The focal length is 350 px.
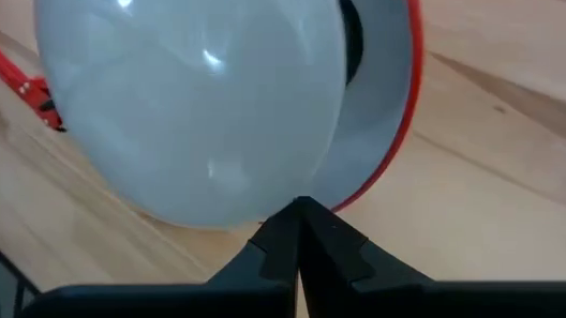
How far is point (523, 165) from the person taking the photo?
195 millimetres

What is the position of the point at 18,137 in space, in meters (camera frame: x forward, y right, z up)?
(0.413, -0.322, 0.026)

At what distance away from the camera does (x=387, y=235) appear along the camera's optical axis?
235 mm

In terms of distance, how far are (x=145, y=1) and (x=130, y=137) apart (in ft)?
0.135

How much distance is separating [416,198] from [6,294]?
9.343 ft

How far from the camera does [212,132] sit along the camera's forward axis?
105 millimetres

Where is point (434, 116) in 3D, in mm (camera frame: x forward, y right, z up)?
(210, 91, 26)

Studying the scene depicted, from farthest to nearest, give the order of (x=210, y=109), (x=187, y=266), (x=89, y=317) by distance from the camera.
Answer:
(x=187, y=266) → (x=210, y=109) → (x=89, y=317)

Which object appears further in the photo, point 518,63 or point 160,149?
point 518,63

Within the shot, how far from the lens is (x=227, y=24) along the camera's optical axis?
0.310ft

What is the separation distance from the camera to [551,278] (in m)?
0.199

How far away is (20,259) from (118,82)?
494 mm

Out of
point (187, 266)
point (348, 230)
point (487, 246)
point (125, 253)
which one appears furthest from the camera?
point (125, 253)

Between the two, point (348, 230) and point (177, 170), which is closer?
point (348, 230)

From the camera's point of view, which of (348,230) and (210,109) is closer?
(348,230)

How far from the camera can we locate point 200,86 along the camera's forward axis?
0.101 m

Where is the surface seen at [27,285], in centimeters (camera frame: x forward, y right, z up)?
(46.4, -34.9, -17.3)

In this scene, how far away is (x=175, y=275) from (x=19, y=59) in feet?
0.997

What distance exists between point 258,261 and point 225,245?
243mm

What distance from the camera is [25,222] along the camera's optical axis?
43.8cm

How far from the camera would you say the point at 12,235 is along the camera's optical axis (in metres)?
0.459

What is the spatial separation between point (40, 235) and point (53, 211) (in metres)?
0.051

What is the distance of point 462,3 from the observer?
0.634ft
